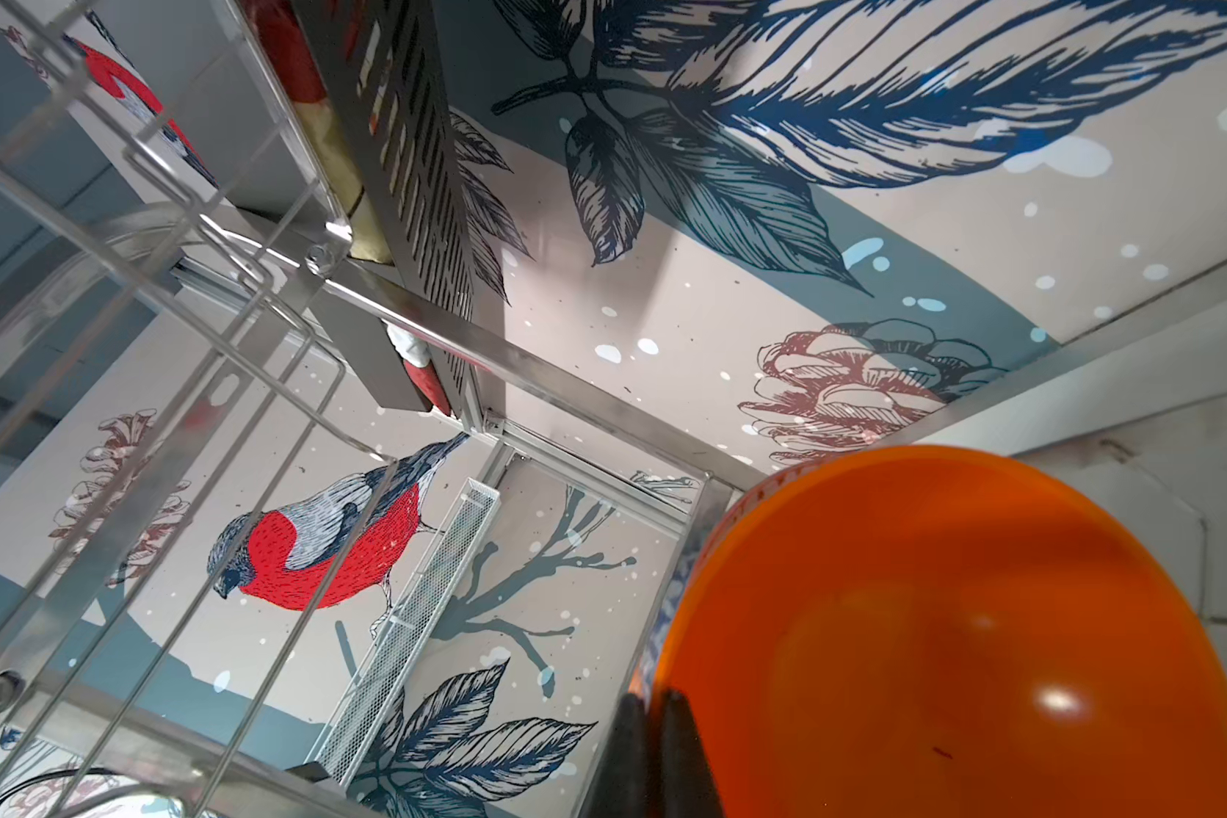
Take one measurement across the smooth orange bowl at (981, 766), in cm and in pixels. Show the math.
True size ≈ 10.9 cm
Edge pixels: (659, 663), (1218, 663)
Size in pixels = 1218 − 659 = 559 px
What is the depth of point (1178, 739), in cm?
10.0
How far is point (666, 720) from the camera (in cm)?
8.3
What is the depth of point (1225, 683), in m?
0.095
